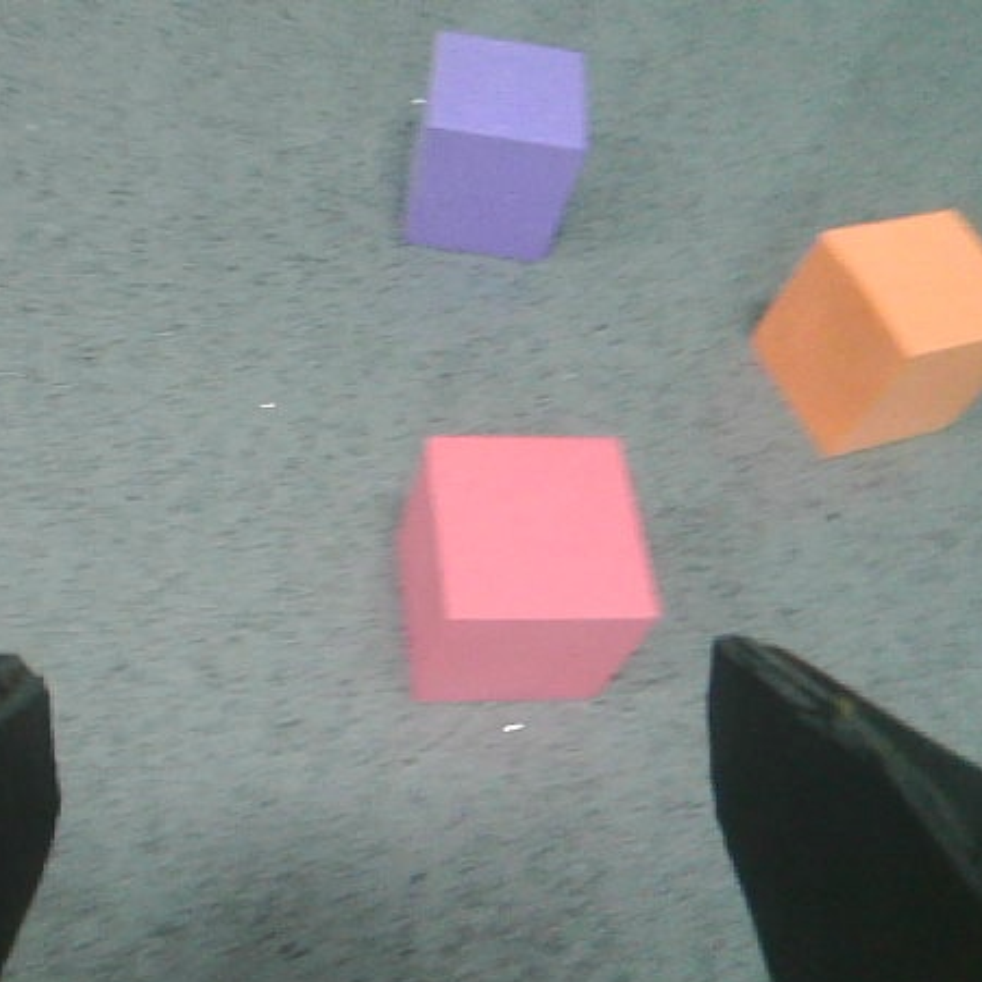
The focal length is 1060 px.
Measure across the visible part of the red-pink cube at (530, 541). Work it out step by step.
True size ≈ 8.1 cm
Edges: (530, 438), (530, 697)
Size in pixels = 697 - 438 = 259 px
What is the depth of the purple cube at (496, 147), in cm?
40.3
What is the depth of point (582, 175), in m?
0.483
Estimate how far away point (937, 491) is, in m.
0.409
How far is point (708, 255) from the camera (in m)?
0.464
